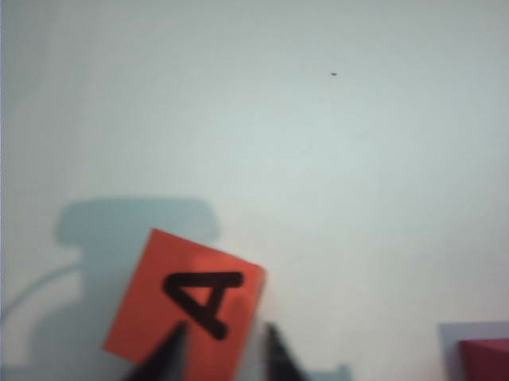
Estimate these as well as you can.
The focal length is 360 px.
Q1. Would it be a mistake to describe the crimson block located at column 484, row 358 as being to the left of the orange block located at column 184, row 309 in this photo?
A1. Yes

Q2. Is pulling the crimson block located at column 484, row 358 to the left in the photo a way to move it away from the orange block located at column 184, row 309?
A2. No

